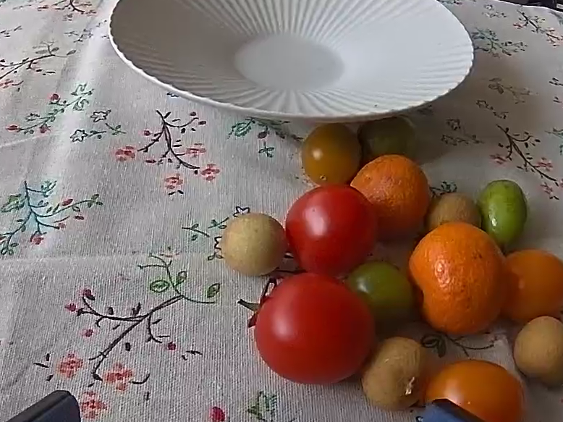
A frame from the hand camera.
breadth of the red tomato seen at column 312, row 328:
3.9 cm
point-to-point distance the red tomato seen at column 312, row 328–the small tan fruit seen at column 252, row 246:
4.7 cm
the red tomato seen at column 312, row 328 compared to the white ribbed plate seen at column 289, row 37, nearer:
the red tomato
